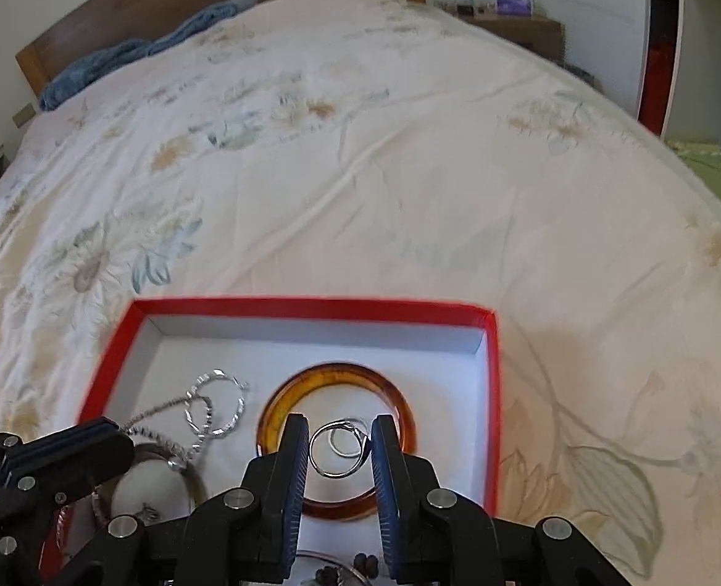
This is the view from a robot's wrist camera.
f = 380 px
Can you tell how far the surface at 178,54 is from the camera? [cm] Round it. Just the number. 92
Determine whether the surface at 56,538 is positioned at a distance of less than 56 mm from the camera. No.
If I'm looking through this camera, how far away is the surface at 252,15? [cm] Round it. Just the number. 96
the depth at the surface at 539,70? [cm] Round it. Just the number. 41
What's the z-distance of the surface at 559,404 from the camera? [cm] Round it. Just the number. 15
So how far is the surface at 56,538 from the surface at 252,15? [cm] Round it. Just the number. 135
